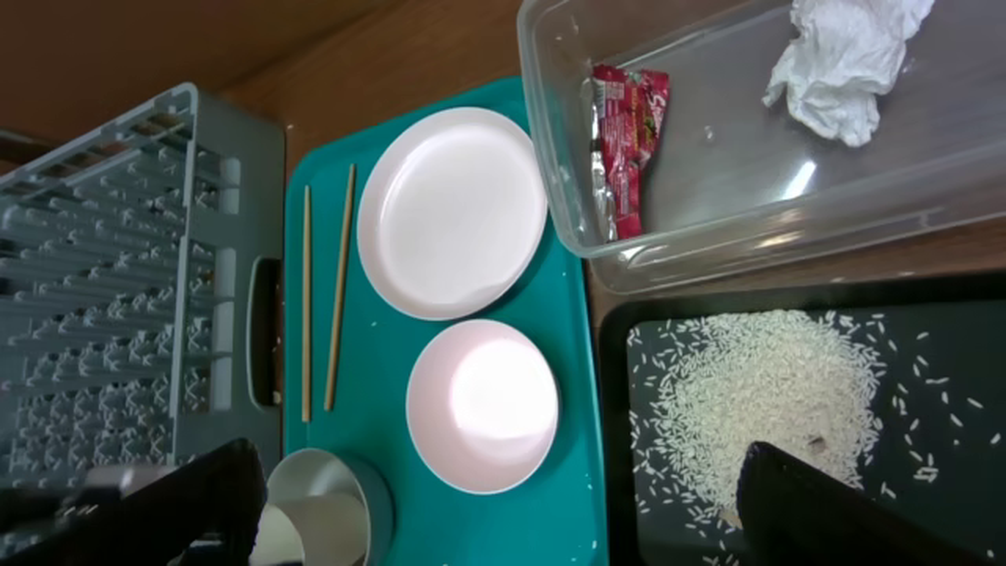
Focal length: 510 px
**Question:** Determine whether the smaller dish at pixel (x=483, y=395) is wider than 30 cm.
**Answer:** No

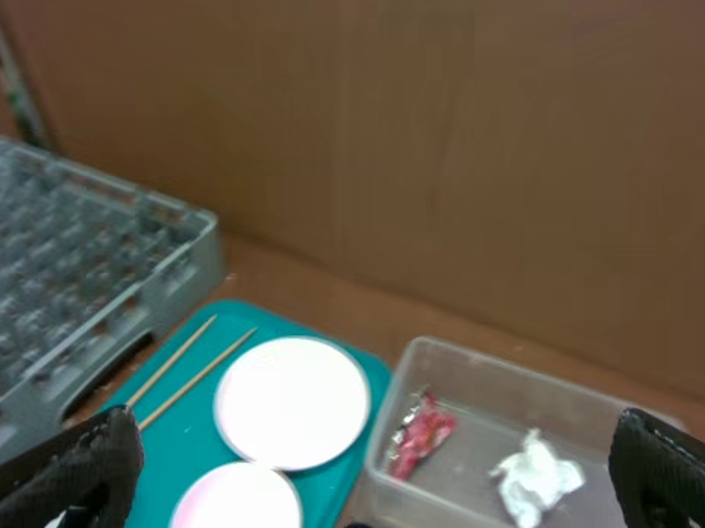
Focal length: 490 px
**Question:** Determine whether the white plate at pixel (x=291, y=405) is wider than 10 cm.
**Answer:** Yes

